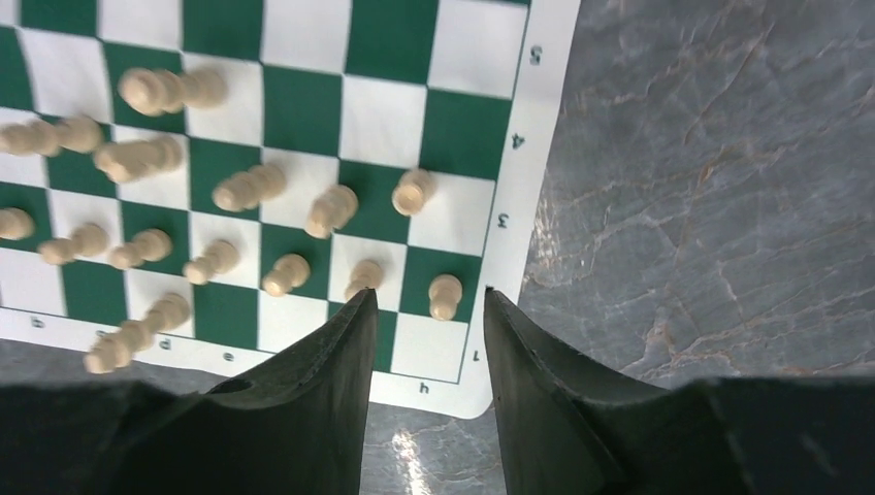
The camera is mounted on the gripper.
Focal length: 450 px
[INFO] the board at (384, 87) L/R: left
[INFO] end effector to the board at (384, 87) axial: 9.7 cm
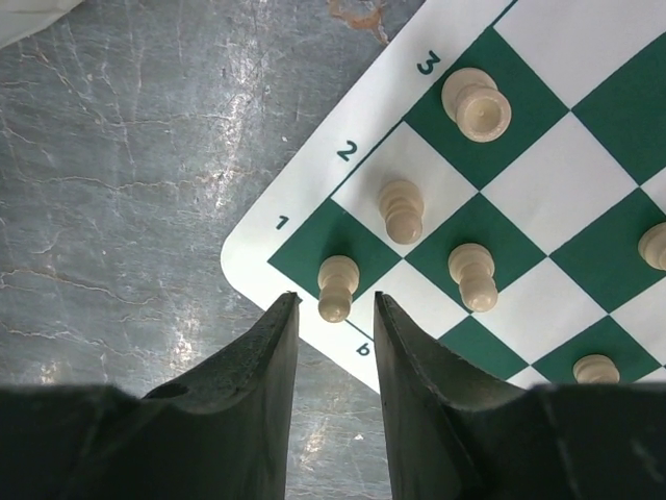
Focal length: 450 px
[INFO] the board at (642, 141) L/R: right
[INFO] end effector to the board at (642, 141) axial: 3.5 cm
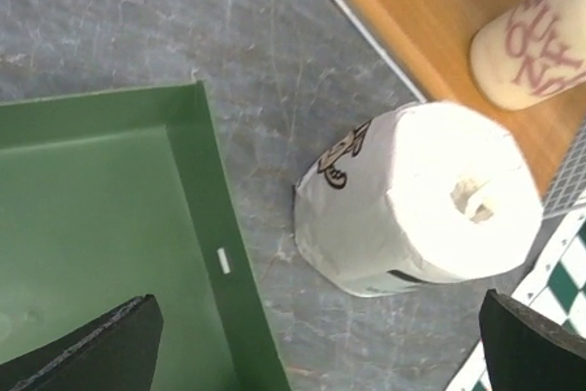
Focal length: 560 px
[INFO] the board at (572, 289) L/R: right
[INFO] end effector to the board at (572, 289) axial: 20.1 cm
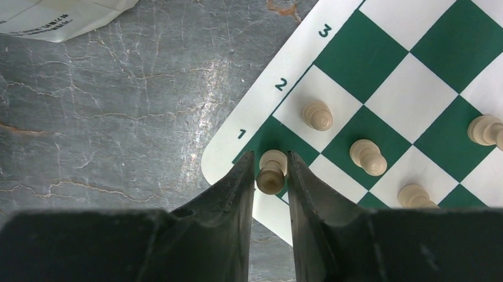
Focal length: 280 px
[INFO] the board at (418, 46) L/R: right
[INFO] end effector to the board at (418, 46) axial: 4.7 cm
